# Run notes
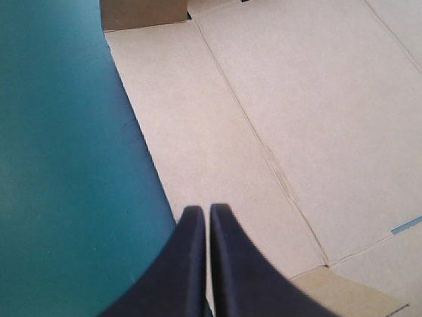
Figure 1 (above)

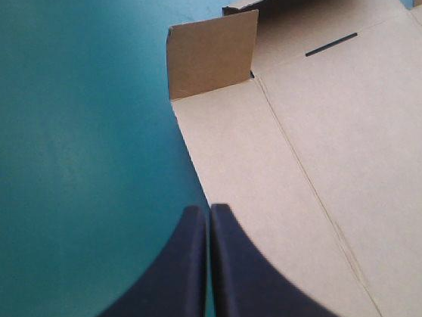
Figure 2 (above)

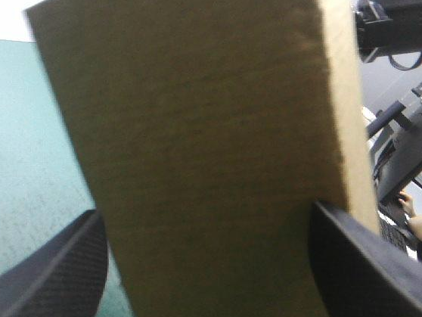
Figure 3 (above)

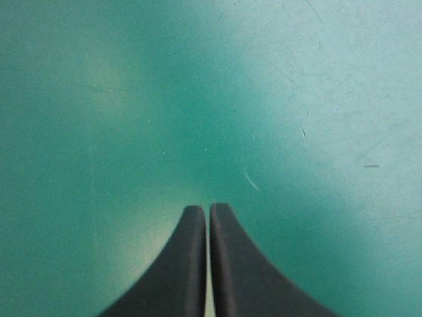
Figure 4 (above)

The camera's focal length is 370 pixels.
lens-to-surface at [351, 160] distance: 271 millimeters
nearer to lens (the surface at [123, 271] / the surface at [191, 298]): the surface at [191, 298]
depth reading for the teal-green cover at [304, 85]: 284 millimeters
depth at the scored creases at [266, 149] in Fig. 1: 336 millimeters
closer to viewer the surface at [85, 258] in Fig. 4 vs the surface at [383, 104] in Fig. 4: the surface at [383, 104] in Fig. 4
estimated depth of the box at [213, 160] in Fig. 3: 122 millimeters
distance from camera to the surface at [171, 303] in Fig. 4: 69 millimeters
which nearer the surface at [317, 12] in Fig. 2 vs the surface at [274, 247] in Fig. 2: the surface at [274, 247] in Fig. 2
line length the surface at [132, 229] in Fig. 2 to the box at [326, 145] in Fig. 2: 207 millimeters
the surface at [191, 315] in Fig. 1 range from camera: 65 millimeters
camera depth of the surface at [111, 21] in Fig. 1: 369 millimeters
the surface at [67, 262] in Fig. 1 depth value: 303 millimeters
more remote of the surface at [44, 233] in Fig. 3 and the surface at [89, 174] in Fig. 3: the surface at [44, 233] in Fig. 3
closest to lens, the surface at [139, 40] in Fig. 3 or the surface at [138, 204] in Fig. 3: the surface at [139, 40] in Fig. 3
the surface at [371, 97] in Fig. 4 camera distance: 270 millimeters
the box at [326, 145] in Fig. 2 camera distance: 370 millimeters
